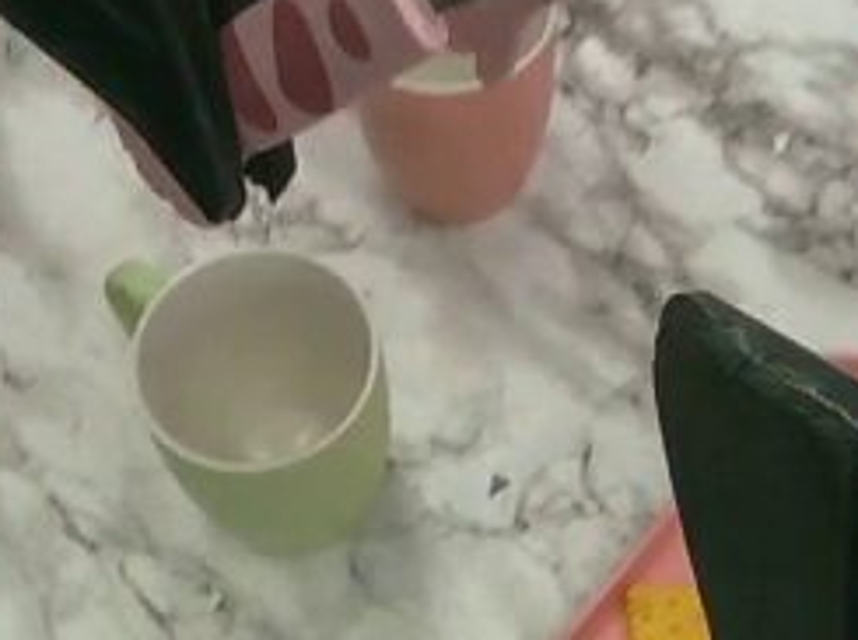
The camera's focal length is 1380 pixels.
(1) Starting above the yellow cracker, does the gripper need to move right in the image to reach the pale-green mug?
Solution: No.
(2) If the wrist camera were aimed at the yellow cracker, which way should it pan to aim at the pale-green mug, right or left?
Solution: Left.
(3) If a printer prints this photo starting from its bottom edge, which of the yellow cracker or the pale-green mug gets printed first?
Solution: The yellow cracker.
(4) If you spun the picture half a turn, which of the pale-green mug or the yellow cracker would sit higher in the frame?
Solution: The yellow cracker.
